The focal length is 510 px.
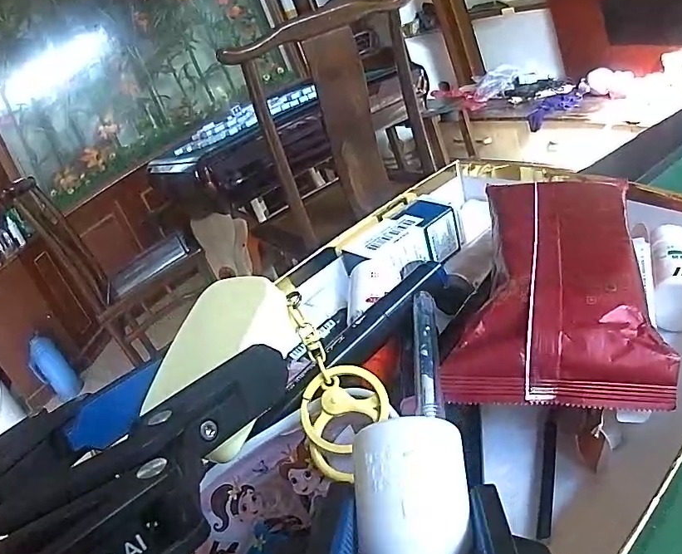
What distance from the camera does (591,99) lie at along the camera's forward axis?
2051mm

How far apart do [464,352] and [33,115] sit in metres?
2.94

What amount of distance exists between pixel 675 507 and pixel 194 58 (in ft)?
10.38

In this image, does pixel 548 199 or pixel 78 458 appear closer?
pixel 78 458

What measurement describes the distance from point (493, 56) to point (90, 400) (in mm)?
2873

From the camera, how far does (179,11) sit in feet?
8.73

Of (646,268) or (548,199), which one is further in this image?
(548,199)

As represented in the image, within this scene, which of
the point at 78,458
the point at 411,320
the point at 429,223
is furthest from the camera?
the point at 429,223

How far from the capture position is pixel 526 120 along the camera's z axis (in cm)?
215.4

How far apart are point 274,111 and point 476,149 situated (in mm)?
1144

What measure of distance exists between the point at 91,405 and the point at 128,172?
283.9 centimetres

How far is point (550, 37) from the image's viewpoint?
88.47 inches

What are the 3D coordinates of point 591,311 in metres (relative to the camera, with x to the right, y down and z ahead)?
(0.087, 0.010, 0.164)

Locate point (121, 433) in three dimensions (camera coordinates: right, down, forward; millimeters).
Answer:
(-80, 52, 165)

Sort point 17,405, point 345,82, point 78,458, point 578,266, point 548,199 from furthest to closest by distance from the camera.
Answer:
point 17,405 → point 345,82 → point 548,199 → point 578,266 → point 78,458

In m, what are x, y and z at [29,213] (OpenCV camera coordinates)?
(-0.954, -0.230, 1.355)

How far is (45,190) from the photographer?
245.3cm

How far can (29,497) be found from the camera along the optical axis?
0.308 feet

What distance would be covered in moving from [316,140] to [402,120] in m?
0.36

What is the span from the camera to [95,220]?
2.55m

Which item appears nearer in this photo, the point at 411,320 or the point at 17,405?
the point at 411,320

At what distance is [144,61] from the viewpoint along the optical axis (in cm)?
263.1

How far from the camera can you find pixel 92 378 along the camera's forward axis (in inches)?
92.41
